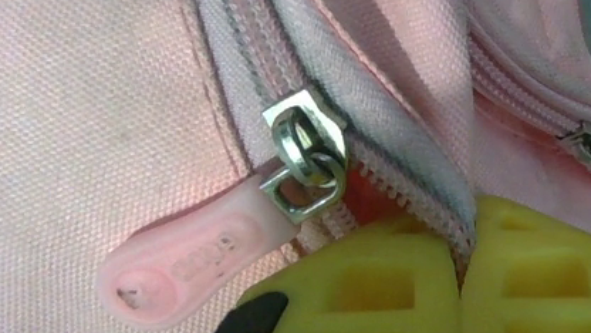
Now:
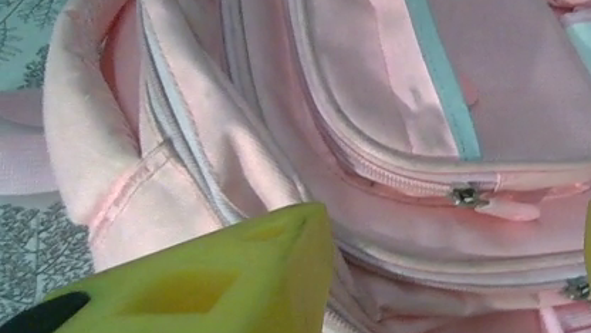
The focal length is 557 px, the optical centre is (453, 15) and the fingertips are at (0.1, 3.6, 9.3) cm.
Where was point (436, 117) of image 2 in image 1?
out of view
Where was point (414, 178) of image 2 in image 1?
[537, 97]
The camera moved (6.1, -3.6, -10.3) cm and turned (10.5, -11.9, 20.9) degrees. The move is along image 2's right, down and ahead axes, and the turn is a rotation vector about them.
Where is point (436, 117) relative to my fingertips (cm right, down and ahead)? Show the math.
In image 1: out of view, so can't triangulate
Estimated depth ≈ 21.7 cm
Right of the camera = (x - centre x) * depth / focal length = (436 - 453) * 21.7 / 557 = -0.7 cm
Down from the camera = (y - centre y) * depth / focal length = (117 - 15) * 21.7 / 557 = 4.0 cm
Offset = (right, down, depth) - fingertips = (-0.7, 4.0, 21.7) - (0.1, 3.6, 9.3) = (-0.8, 0.4, 12.4) cm
Between the fingers? no
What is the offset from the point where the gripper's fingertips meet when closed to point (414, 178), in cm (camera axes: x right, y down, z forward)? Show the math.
In image 1: (537, 97)
Lens distortion: small
Corrected for the turn = (537, 97) rotated by (-10.5, 11.9, -20.9) degrees = (711, 150)
Parallax in x = 711 - 414 = 297 px
Pixels from centre = 711 - 453 = 258 px
Depth = (focal length * move right - pixels from centre * move ahead) / parallax = (557 * 6.1 - 258 * (-10.3)) / 297 = (3397.7 - (-2657.4)) / 297 = 6055.1 / 297 = 20.4 cm
Right of the camera = (x - centre x) * depth / focal length = (414 - 453) * 20.4 / 557 = -1.4 cm
Down from the camera = (y - centre y) * depth / focal length = (178 - 15) * 20.4 / 557 = 6.0 cm
Offset = (right, down, depth) - fingertips = (-1.4, 6.0, 20.4) - (0.1, 3.6, 9.3) = (-1.5, 2.4, 11.1) cm
Between the fingers? no
